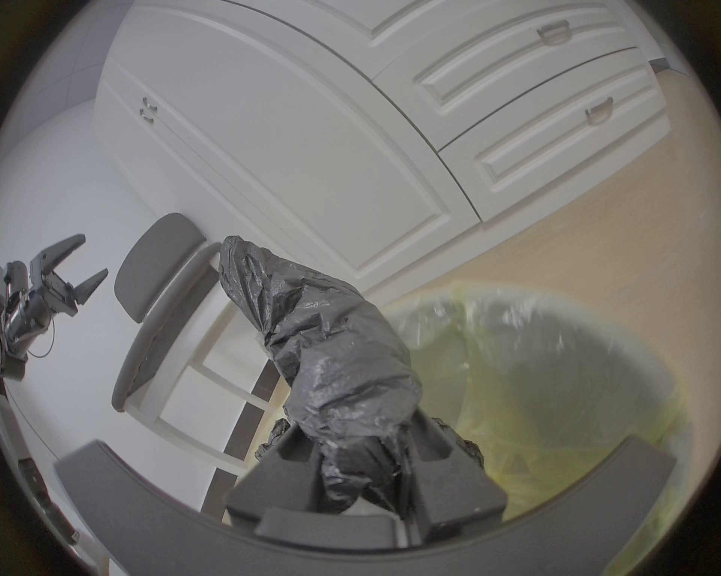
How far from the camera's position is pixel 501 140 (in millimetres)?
256

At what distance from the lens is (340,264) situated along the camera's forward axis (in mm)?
540

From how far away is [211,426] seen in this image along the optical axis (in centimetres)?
56.4

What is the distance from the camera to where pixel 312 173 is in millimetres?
384

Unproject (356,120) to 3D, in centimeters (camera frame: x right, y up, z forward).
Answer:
(-0.8, 31.9, 29.7)

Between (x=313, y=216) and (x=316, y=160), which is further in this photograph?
(x=313, y=216)

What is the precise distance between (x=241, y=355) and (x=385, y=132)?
0.98 meters

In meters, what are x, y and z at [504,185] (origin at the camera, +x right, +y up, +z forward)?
(0.293, 0.211, 0.312)

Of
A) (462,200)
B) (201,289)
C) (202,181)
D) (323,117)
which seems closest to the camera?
(201,289)

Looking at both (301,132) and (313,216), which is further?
(313,216)

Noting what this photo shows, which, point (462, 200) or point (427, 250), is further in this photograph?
point (427, 250)

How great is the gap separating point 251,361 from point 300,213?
0.73m

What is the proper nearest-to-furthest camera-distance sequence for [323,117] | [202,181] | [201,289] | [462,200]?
1. [201,289]
2. [323,117]
3. [462,200]
4. [202,181]

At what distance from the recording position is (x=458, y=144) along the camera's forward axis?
0.29m

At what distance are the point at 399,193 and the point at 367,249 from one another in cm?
16.4

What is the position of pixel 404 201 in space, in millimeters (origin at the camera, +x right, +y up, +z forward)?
(93, 187, 391)

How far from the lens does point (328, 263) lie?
54.7 centimetres

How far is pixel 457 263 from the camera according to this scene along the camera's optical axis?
0.47 meters

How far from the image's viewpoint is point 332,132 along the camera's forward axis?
0.32 m

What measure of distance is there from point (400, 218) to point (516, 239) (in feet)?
0.93

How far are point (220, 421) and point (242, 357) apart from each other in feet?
0.99

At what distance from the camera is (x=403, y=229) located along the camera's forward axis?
435 mm

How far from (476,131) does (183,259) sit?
854mm
